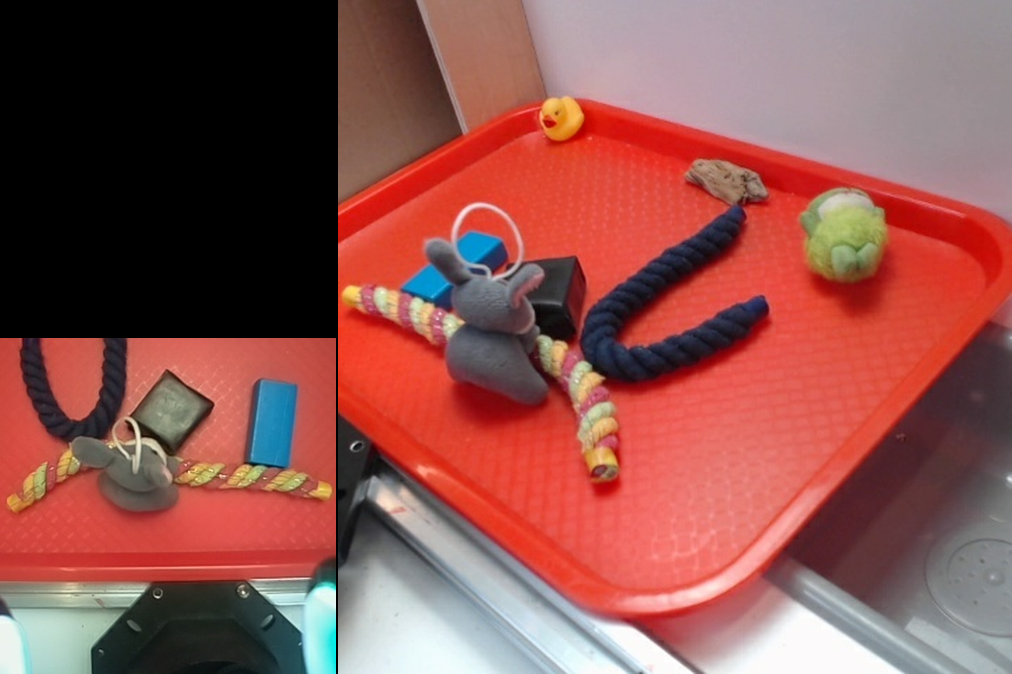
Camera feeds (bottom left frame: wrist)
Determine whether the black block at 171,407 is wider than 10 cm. Nope.
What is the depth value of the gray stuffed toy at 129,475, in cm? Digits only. 24.0
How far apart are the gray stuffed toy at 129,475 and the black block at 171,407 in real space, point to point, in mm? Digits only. 58
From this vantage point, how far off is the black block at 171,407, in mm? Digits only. 263
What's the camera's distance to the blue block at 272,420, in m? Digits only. 0.271
